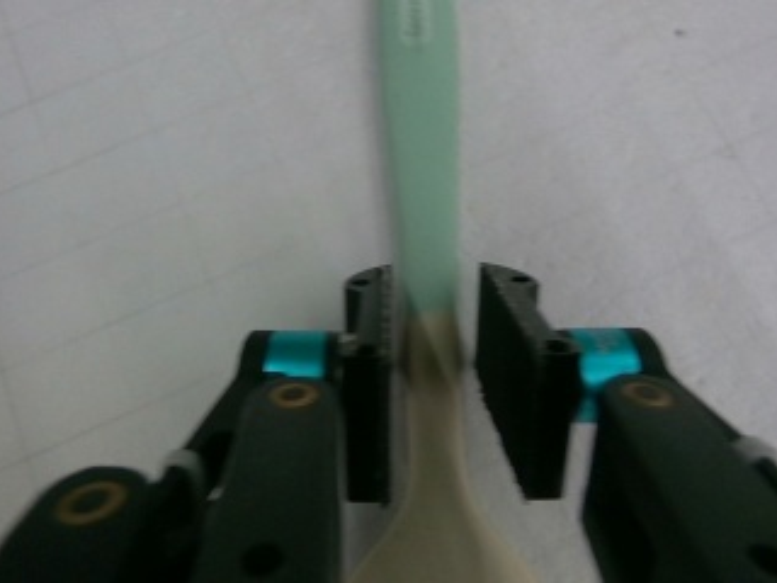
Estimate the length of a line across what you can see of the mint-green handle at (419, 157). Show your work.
Actual size ≈ 1.5 cm
Endpoints: (389, 157), (457, 157)
Size in the image = 457 − 389 = 68 px
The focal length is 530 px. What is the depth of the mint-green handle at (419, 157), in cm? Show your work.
Distance = focal length × actual size / size in the image = 530 × 1.5 / 68 = 11.7 cm
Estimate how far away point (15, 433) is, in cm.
10.9
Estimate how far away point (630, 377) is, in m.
0.068
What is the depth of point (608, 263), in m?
0.114
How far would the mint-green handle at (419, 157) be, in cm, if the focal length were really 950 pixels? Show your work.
Distance = focal length × actual size / size in the image = 950 × 1.5 / 68 = 21.0 cm
